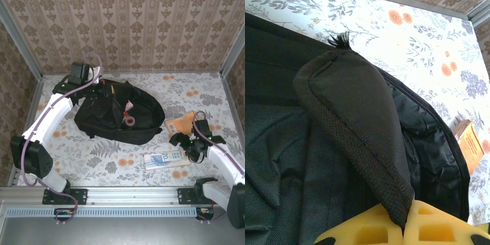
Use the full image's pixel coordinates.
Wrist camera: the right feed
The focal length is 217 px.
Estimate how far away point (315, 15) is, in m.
0.375
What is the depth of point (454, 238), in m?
0.065
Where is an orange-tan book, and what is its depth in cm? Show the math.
Position in the image: (472, 146)
Edges: (460, 122), (477, 164)
Size in pixels = sqrt((477 - 460)^2 + (164 - 122)^2) = 45 px
True size: about 11.2 cm
Depth = focal length * true size / size in pixels = 217 * 11.2 / 45 = 54.0 cm
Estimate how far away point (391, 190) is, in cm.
7.2
